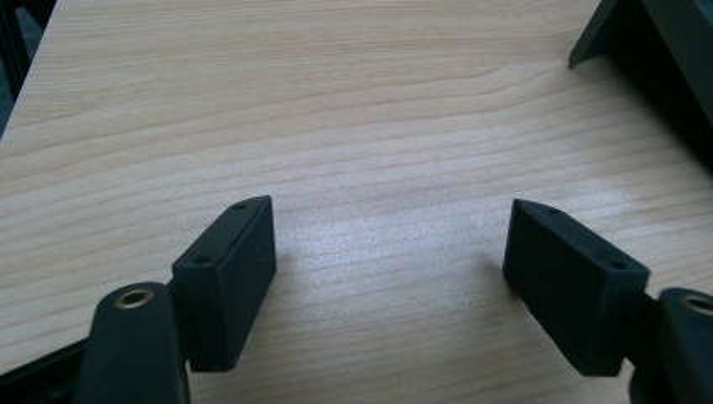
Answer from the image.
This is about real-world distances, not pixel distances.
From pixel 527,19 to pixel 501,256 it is 11.9 centimetres.
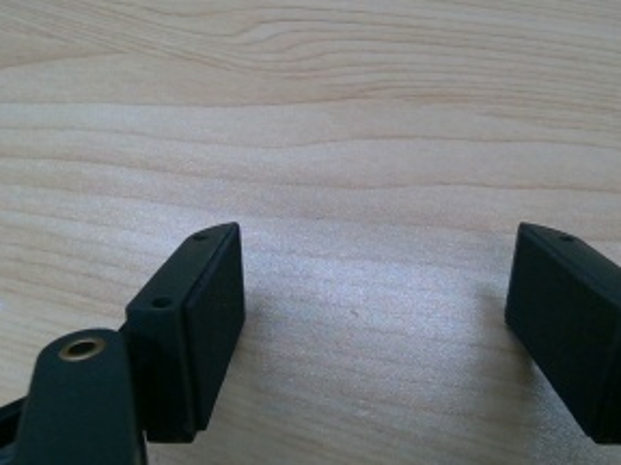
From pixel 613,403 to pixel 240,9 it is 15.8 centimetres.
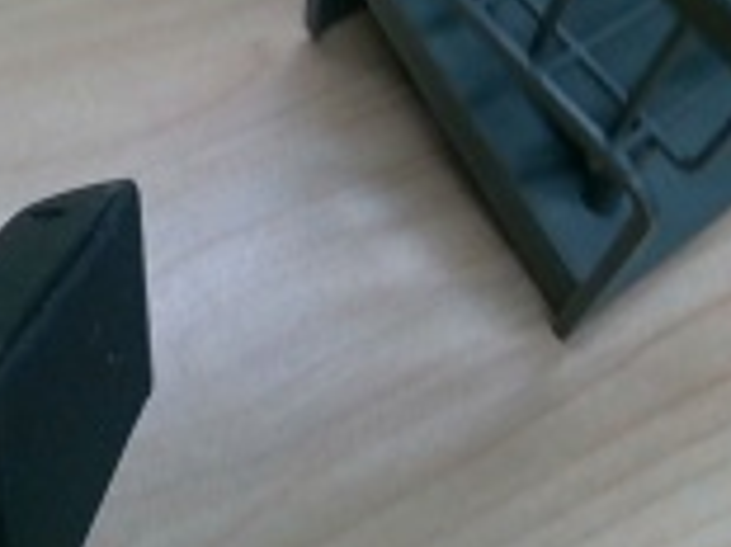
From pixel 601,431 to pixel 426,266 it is 5.0 centimetres.
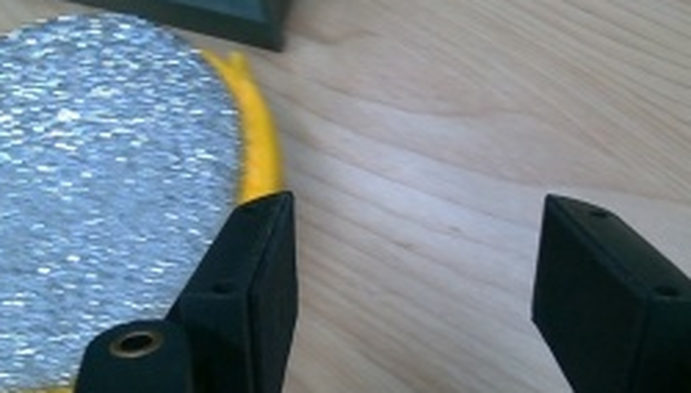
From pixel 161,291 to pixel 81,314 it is 1.9 centimetres.
